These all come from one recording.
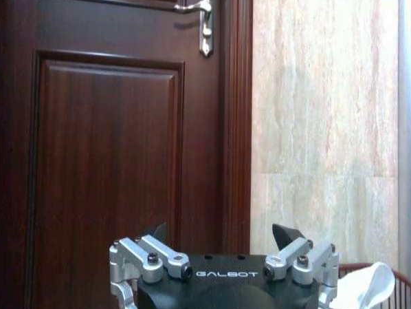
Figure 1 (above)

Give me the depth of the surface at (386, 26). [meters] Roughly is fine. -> 0.71 m.
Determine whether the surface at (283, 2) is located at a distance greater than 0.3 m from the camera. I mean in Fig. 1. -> Yep.
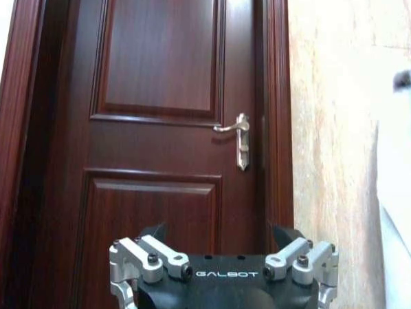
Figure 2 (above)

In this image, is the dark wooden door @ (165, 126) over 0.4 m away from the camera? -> Yep.
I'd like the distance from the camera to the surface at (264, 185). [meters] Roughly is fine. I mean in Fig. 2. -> 0.67 m.
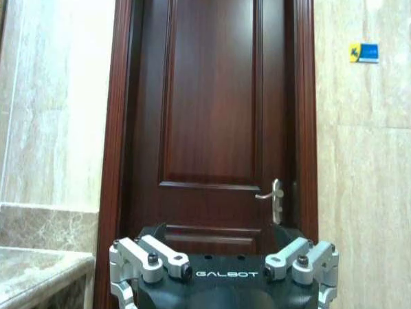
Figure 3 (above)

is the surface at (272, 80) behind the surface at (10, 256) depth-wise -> Yep.
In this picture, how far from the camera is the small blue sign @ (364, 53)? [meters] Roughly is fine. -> 0.91 m.
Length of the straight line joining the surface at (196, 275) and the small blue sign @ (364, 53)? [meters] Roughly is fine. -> 1.09 m.
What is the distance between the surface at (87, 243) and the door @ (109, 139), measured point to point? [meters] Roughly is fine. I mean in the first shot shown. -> 0.24 m.
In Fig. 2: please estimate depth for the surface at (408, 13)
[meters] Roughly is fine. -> 0.75 m.
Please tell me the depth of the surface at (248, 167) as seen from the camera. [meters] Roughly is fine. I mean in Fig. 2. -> 0.75 m.
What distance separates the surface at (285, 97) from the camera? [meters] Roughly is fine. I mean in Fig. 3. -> 0.99 m.
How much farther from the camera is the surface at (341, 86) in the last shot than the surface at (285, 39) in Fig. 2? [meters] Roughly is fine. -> 0.20 m.
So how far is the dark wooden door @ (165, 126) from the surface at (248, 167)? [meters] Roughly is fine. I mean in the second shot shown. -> 0.29 m.
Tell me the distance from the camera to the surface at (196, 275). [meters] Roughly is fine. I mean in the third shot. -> 0.13 m.
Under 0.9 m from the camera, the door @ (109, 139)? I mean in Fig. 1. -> Yep.
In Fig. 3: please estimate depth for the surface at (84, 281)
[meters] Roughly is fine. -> 0.79 m.
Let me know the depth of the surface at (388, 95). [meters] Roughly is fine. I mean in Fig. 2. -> 0.70 m.
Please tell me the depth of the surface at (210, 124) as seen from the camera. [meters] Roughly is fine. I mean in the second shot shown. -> 0.76 m.
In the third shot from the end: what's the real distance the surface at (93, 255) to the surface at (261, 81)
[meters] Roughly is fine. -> 0.63 m.
